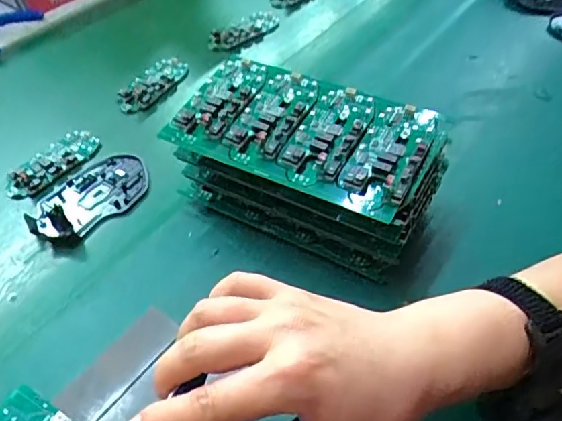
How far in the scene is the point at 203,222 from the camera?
1.458ft

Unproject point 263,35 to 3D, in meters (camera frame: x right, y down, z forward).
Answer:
(-0.022, -0.216, 0.656)

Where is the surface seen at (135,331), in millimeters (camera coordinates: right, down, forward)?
(-103, 86, 377)

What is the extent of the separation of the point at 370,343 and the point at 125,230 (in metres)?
0.277

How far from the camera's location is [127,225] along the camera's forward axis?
1.510ft

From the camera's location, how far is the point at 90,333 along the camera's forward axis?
38.8 cm

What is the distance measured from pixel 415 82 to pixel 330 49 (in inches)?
5.60

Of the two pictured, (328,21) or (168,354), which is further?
(328,21)

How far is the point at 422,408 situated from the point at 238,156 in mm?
214

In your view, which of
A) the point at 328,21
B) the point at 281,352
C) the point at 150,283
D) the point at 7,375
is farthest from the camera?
the point at 328,21

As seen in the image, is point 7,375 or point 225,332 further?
point 7,375

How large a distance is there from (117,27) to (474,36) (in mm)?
488

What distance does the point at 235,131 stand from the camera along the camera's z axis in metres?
0.387

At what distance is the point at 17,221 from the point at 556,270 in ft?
1.408

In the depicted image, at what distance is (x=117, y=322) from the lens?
39.0cm

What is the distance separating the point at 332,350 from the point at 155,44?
0.592 metres

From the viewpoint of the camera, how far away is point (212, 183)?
439mm

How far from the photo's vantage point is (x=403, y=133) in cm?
38.4

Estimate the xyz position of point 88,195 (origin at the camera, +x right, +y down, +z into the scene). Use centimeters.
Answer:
(-17.5, -1.4, 48.4)

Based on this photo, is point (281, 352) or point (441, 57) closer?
point (281, 352)

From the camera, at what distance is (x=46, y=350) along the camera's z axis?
0.379m

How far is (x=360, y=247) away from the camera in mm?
394

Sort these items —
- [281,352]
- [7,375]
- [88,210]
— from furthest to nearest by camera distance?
[88,210] > [7,375] > [281,352]
